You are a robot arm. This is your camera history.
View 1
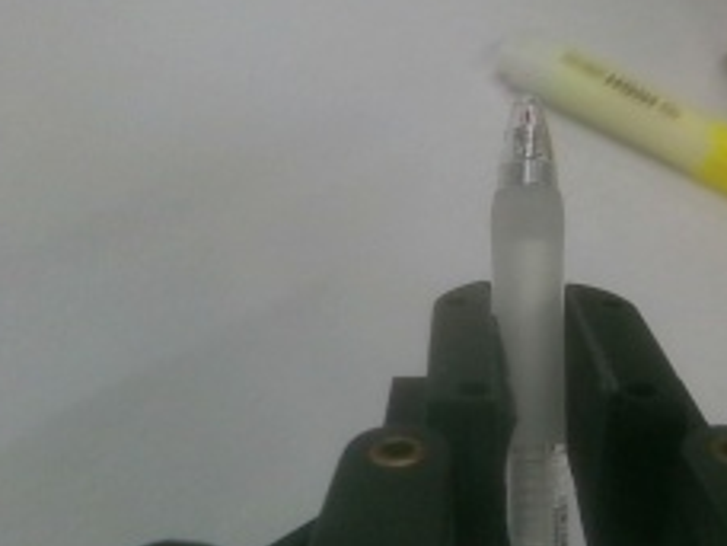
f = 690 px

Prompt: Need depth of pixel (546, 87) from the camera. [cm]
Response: Looks like 24.0 centimeters.

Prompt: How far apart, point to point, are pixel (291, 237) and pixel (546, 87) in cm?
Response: Roughly 11.0 centimeters.

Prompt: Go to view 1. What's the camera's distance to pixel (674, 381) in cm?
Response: Looks like 7.4 centimeters.

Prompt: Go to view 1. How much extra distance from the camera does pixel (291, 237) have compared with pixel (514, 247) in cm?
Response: Pixel (291, 237) sits 10.8 centimeters further back.

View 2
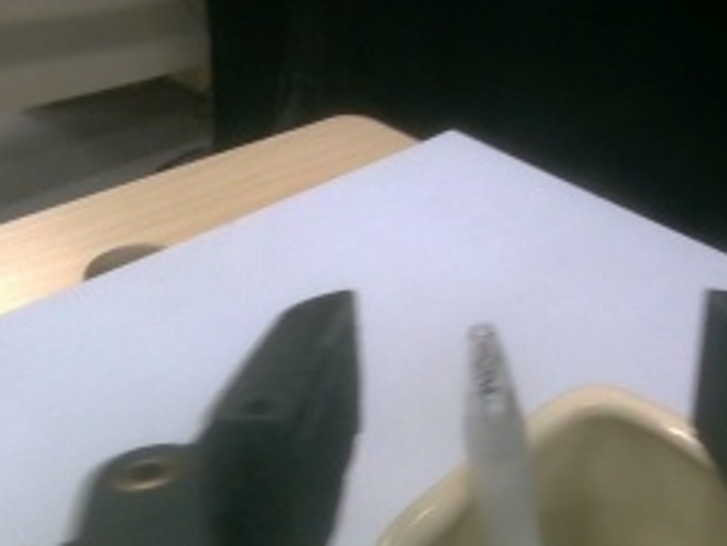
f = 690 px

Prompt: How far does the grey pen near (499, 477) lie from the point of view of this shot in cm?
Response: Around 11.9 centimeters.

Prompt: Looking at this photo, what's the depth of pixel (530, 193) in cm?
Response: Approximately 44.5 centimeters.

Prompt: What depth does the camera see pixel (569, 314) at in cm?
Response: Approximately 34.4 centimeters.

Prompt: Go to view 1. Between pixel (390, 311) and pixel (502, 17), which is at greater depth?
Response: Probably pixel (502, 17).

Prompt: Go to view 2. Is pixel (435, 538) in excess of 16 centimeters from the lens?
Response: No

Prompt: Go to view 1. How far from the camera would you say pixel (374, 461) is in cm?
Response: 6.8 centimeters.

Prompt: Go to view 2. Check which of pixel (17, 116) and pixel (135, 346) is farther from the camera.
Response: Pixel (17, 116) lies farther out.

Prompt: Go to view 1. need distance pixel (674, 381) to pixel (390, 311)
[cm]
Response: I get 11.6 centimeters.

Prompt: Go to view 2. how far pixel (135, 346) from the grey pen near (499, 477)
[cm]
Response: My estimate is 22.6 centimeters.

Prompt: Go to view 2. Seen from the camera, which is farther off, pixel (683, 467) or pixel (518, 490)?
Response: Pixel (683, 467), I'd say.

